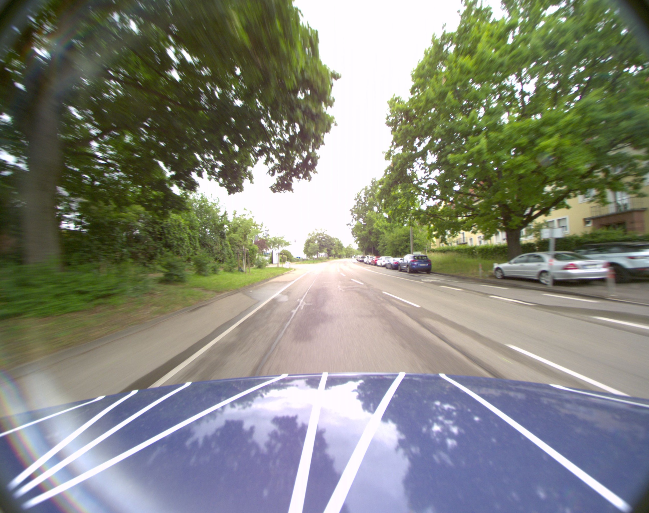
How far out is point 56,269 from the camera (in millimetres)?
5631

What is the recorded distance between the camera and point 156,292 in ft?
26.8

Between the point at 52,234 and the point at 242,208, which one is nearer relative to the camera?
the point at 52,234

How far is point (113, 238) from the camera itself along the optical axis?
12.0m

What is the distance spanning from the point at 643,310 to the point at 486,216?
33.3ft

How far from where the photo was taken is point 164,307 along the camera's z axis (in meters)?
6.78

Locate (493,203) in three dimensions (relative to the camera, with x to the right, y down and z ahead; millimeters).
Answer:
(9657, -3211, 13153)

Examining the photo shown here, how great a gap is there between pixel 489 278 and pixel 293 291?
11341mm

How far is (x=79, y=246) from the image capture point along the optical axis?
456 inches

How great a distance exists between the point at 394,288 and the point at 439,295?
2686 millimetres

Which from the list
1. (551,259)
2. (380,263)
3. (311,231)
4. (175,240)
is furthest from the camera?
(311,231)

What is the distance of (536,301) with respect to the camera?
315 inches

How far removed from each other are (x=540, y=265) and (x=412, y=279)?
696 centimetres

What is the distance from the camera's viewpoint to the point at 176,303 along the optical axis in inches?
291

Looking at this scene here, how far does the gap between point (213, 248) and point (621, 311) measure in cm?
2421

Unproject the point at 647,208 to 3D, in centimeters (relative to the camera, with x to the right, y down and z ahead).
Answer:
(2439, -381, 1729)

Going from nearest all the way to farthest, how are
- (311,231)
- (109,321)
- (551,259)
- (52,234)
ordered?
(109,321) → (52,234) → (551,259) → (311,231)

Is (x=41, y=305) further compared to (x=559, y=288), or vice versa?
(x=559, y=288)

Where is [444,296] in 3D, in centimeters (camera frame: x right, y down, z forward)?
(487, 154, 932)

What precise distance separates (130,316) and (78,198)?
8888 mm

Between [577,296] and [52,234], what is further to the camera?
[577,296]

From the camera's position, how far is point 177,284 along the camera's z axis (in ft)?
33.2

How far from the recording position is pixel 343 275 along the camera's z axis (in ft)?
66.6
